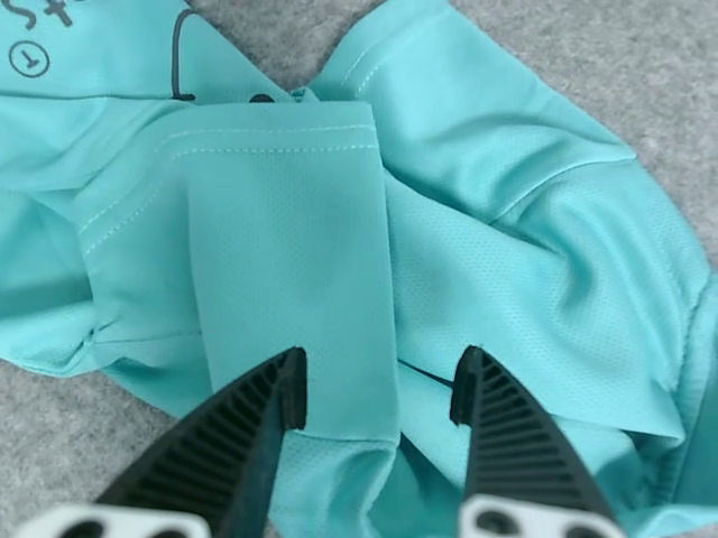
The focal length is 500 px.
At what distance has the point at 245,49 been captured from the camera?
7.49 inches

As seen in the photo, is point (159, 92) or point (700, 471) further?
point (159, 92)

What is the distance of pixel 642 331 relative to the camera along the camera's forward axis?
16.6cm

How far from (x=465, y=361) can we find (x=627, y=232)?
3.57 inches

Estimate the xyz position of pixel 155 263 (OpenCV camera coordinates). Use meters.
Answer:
(-0.072, -0.002, 0.173)

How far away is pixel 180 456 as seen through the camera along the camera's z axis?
0.09 metres

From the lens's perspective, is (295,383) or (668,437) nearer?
(295,383)

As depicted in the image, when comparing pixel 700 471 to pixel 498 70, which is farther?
pixel 498 70

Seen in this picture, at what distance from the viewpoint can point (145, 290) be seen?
172 mm

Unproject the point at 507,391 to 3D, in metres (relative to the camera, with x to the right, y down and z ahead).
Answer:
(0.029, 0.025, 0.104)

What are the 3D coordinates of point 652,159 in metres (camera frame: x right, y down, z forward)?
(0.098, -0.038, 0.174)

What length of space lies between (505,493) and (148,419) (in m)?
0.14

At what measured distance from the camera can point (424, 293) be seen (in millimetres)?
168

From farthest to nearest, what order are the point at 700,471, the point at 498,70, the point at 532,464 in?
1. the point at 498,70
2. the point at 700,471
3. the point at 532,464

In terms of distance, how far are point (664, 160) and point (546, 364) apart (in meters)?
0.08

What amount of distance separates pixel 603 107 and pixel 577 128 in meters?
0.01

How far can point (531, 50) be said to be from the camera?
0.18 meters

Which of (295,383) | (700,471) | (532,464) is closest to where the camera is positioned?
(532,464)

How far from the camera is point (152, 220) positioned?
174 millimetres

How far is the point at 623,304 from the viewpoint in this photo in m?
0.17

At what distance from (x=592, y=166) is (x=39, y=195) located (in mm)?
195

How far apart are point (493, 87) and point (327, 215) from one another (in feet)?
0.26

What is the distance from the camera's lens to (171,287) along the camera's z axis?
17.3 centimetres
